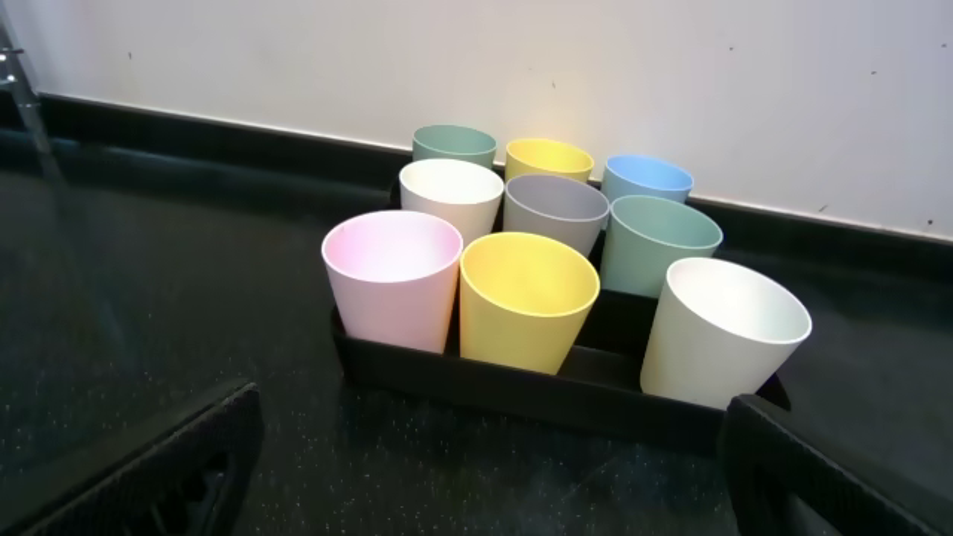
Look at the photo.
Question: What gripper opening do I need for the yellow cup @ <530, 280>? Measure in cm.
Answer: 6.6 centimeters.

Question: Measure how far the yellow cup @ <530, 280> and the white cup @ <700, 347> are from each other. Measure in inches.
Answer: 4.1 inches.

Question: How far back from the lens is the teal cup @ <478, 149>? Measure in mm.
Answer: 440 millimeters.

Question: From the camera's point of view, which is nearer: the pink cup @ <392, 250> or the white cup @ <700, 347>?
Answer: The white cup.

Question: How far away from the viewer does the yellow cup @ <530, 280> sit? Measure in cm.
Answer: 30.3 centimeters.

